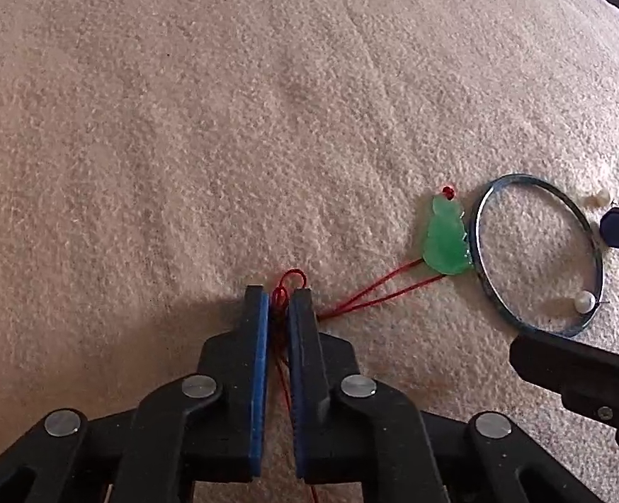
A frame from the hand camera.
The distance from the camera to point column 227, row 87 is 0.153m.
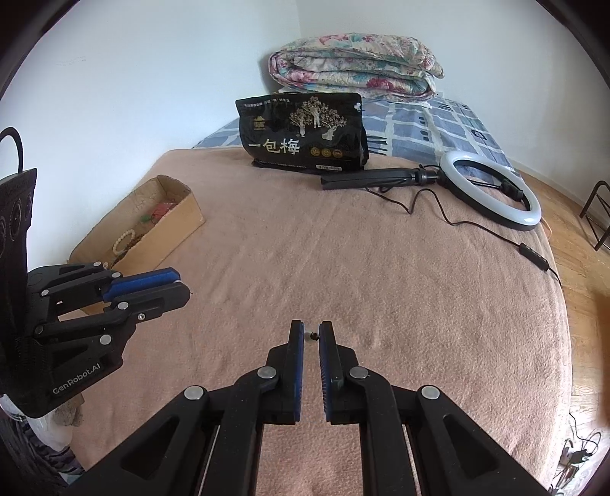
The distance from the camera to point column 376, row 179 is 0.358m.
